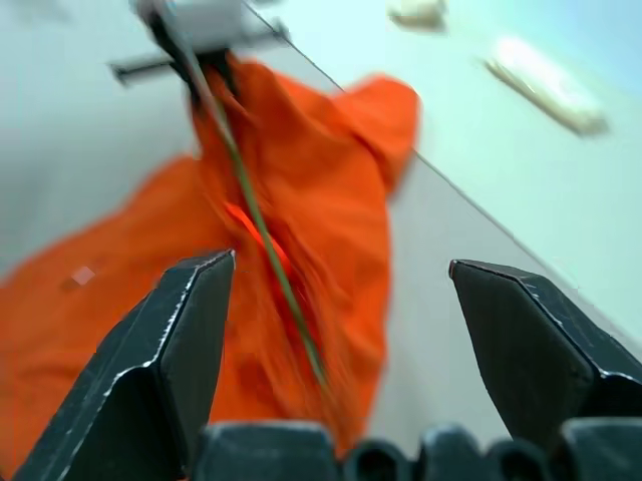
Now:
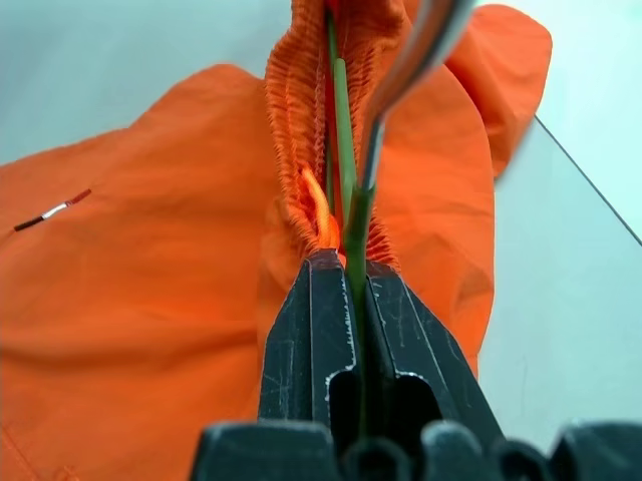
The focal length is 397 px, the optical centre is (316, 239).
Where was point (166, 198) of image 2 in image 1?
[162, 254]
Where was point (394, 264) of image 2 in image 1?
[309, 254]
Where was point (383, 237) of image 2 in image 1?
[301, 242]
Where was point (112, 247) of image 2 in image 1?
[131, 293]
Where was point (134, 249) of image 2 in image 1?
[147, 291]
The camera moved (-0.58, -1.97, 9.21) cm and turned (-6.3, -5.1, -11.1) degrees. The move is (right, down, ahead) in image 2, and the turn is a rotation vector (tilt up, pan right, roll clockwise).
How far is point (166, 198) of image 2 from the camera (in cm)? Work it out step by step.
Match in image 1: (162, 254)
Lens distortion: small
Corrected for the turn = (162, 254) rotated by (6.3, 5.1, 11.1) degrees = (205, 185)
Disparity in x = 205 - 166 = 39 px
Pixels from centre = 205 - 316 = -111 px
Depth = (focal length * move right - pixels from centre * move ahead) / disparity = (397 * (-0.58) - (-111) * 9.21) / 39 = (-230.26 - (-1022.31)) / 39 = 792.05 / 39 = 20.3 cm
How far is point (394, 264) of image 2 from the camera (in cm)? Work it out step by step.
Match in image 1: (309, 254)
Lens distortion: small
Corrected for the turn = (309, 254) rotated by (6.3, 5.1, 11.1) degrees = (346, 212)
Disparity in y = 212 - 264 = -52 px
Pixels from centre = 212 - 239 = -27 px
Depth = (focal length * move down - pixels from centre * move ahead) / disparity = (397 * (-1.97) - (-27) * 9.21) / (-52) = (-782.09 - (-248.67)) / (-52) = -533.42 / (-52) = 10.3 cm
